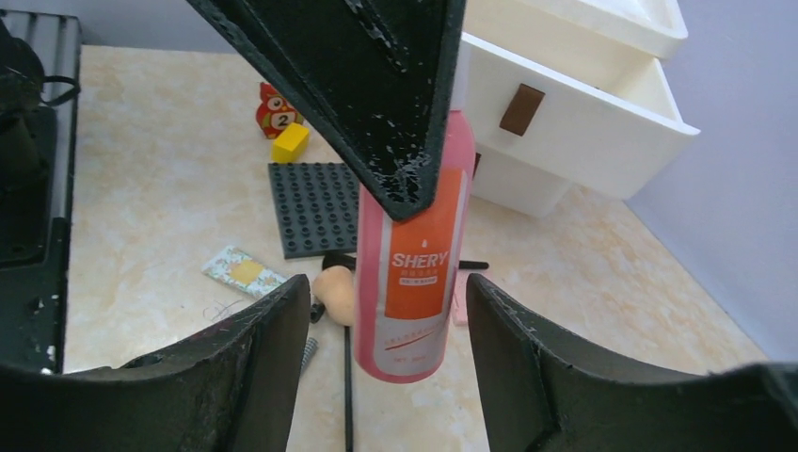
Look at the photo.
In a camera coordinate system whose z axis points into the scene, would the yellow brick near column 289, row 146 sit at a lower z than the pink spray bottle near column 408, row 250?
[A] no [B] yes
A
If the camera moved only as far as the pink spray bottle near column 408, row 250 is away, would it still fall short of the yellow brick near column 289, row 146?
[A] yes [B] no
A
